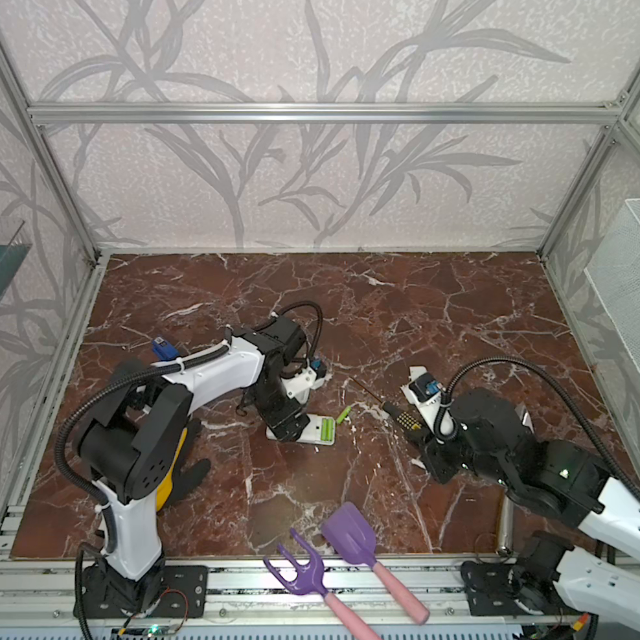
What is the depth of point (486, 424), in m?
0.563
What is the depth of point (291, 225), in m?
1.235
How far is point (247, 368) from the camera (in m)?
0.655
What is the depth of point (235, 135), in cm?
103.5
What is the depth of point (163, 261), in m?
1.239
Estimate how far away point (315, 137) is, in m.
1.046
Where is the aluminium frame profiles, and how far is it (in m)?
(102, 256), 1.279 m
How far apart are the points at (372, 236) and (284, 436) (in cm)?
63.3
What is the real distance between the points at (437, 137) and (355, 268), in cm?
36.3
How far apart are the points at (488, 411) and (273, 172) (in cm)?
75.1
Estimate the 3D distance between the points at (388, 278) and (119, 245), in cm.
72.0
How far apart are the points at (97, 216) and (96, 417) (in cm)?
81.0
